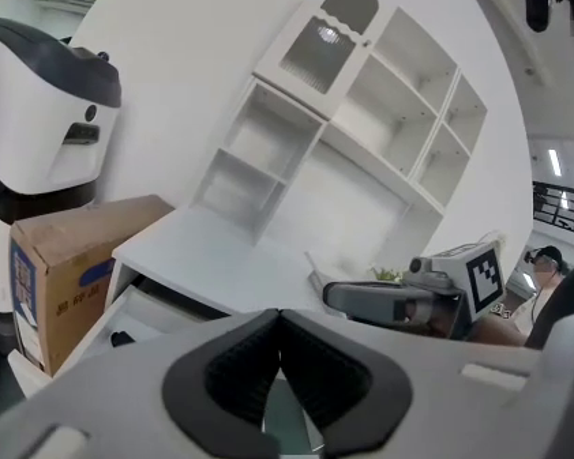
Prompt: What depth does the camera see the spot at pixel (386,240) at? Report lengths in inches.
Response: about 44.0 in

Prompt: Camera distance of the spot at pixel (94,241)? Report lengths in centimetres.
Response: about 38.5 cm

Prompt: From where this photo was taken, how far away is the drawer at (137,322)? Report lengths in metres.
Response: about 0.421 m

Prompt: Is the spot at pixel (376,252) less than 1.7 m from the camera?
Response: yes

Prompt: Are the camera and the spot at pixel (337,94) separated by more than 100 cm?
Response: no

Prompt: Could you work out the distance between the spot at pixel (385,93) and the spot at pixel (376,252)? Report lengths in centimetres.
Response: about 83.4 cm

